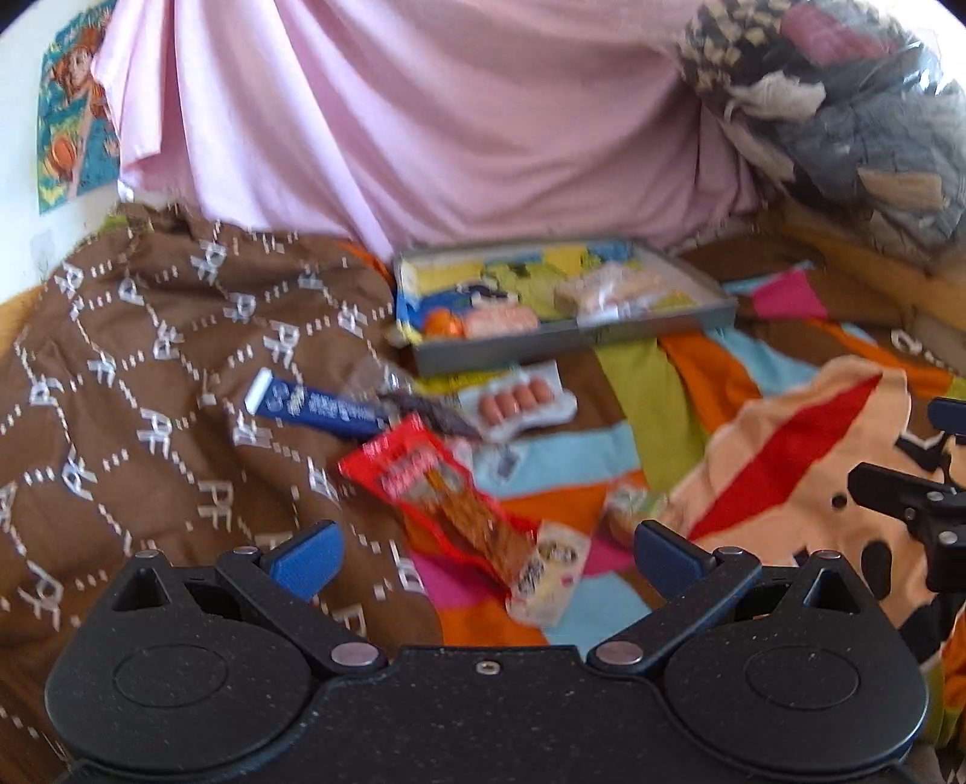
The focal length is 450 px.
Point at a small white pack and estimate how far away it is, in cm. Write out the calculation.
Location: (550, 579)
Edges: (525, 565), (575, 590)
Size in pixels = √((575 − 525)² + (590 − 565)²) = 56 px
True size ≈ 3.6 cm
Distance = focal length × true size / size in pixels = 450 × 3.6 / 56 = 28.9 cm
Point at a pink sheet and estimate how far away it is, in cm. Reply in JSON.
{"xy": [423, 121], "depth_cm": 50.1}
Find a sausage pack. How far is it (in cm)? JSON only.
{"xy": [520, 400], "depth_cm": 37.3}
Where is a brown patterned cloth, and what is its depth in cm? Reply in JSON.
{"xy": [151, 392], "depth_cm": 27.0}
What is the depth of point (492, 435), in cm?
35.8
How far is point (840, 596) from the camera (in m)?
0.069
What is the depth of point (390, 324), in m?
0.412
